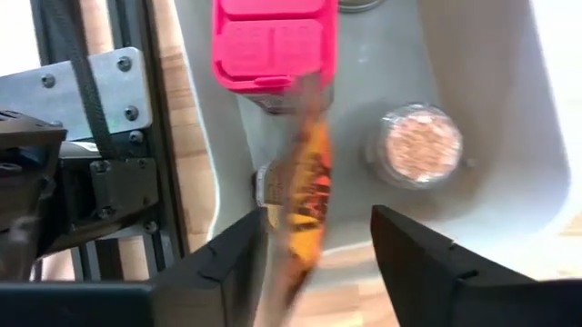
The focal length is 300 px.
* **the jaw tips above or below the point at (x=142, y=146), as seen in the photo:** below
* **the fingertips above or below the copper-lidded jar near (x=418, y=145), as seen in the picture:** below
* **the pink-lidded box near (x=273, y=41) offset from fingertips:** left by 1.8 cm / up by 6.2 cm / forward by 1.9 cm
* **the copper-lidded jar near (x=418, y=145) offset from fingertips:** right by 4.3 cm / up by 2.1 cm / forward by 2.3 cm
